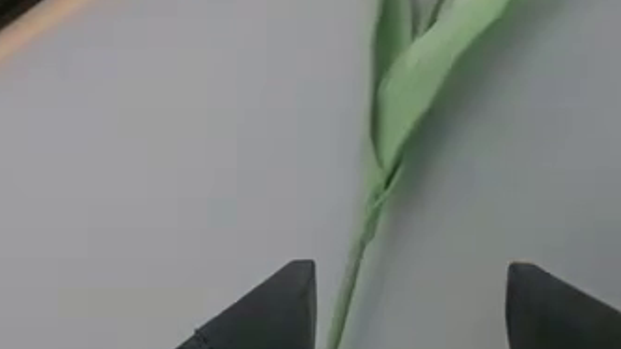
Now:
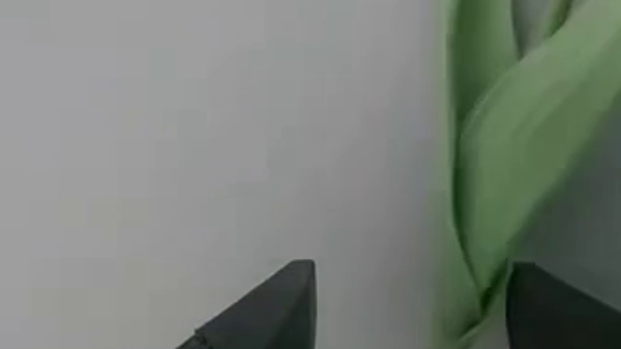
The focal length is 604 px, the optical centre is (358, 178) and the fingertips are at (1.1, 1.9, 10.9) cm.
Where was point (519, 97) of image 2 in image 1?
[408, 65]
